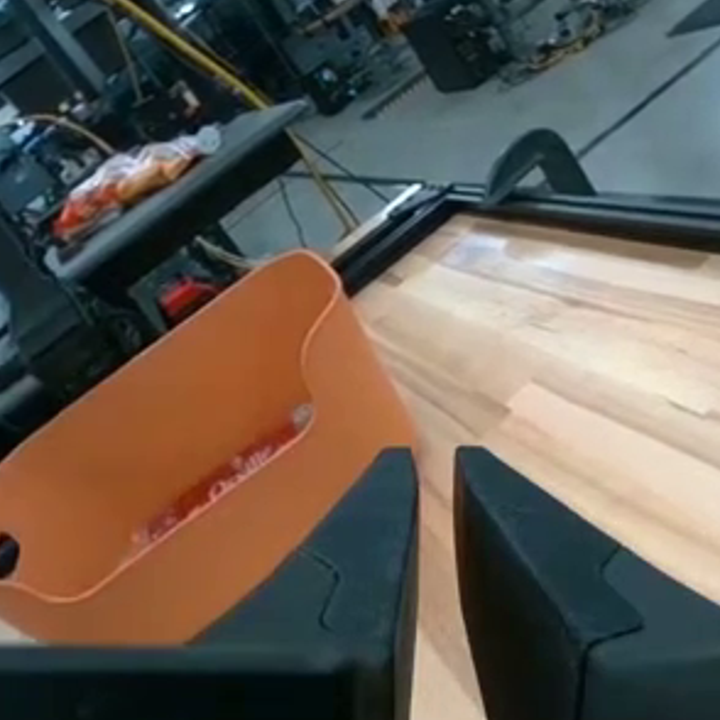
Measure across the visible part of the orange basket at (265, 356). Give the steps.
Actual size: about 24.0 cm
Opposite edges: (6, 621), (364, 335)
Size in pixels = sqrt((364 - 6)^2 + (621 - 335)^2) = 458 px
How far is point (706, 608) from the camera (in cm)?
6.3
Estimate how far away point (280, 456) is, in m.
0.422
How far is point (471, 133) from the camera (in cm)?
417.9
